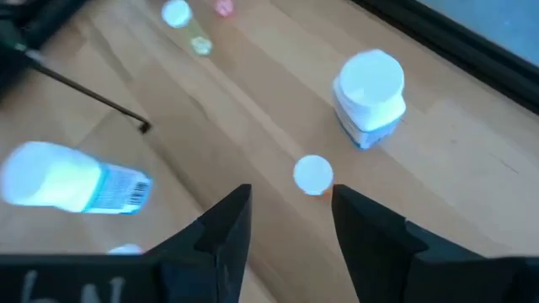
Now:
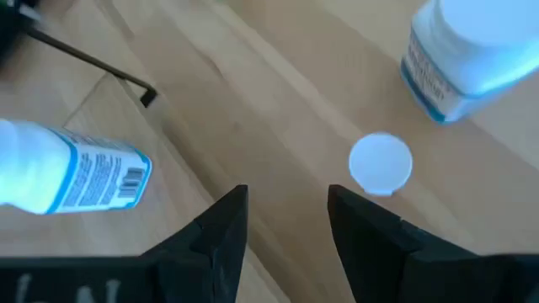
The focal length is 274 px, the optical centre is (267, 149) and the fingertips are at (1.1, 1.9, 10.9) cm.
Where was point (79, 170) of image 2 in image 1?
[106, 182]
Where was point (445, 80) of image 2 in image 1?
[352, 122]
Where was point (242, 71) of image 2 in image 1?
[219, 109]
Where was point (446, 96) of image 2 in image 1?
[355, 131]
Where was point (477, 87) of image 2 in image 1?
[369, 127]
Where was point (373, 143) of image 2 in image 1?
[306, 159]
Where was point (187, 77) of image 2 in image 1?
[177, 112]
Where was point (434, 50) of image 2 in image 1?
[343, 104]
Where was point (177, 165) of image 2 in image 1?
[173, 180]
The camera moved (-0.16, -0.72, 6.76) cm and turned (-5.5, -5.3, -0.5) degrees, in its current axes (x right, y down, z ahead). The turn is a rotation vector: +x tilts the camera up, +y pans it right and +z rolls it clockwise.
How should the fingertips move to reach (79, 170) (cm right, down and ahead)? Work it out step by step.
In image 1: (106, 182)
Lens distortion: small
Without the rotation = (106, 182) rotated by (5.5, 5.3, 0.5) degrees = (139, 153)
Shift in x = 139 − 79 = 60 px
Pixels from centre = 139 − 267 = -128 px
Depth = (focal length × move right − pixels from centre × move ahead) ÷ shift = (274 × (-0.16) − (-128) × 6.76) ÷ 60 = (-43.84 − (-865.28)) ÷ 60 = 821.44 ÷ 60 = 13.7 cm
Right of the camera = (x − centre x) × depth ÷ focal length = (79 − 267) × 13.7 ÷ 274 = -9.4 cm
Down from the camera = (y − centre y) × depth ÷ focal length = (170 − 149) × 13.7 ÷ 274 = 1.1 cm
From the fingertips = (right, down, depth) − fingertips = (-9.4, 1.1, 13.7) − (1.1, 1.9, 10.9) = (-10.5, -0.8, 2.8) cm
Is that point where the fingertips would close? no
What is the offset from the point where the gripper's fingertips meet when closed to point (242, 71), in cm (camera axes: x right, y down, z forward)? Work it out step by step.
In image 1: (219, 109)
Lens distortion: small
Without the rotation = (219, 109) rotated by (5.5, 5.3, 0.5) degrees = (245, 82)
Shift in y = 82 − 71 = 11 px
Pixels from centre = 82 − 149 = -67 px
Depth = (focal length × move down − pixels from centre × move ahead) ÷ shift = (274 × (-0.72) − (-67) × 6.76) ÷ 11 = (-197.28 − (-452.92)) ÷ 11 = 255.64 ÷ 11 = 23.2 cm
Right of the camera = (x − centre x) × depth ÷ focal length = (242 − 267) × 23.2 ÷ 274 = -2.1 cm
Down from the camera = (y − centre y) × depth ÷ focal length = (71 − 149) × 23.2 ÷ 274 = -6.6 cm
From the fingertips = (right, down, depth) − fingertips = (-2.1, -6.6, 23.2) − (1.1, 1.9, 10.9) = (-3.2, -8.5, 12.3) cm
Is that point where the fingertips would close? no
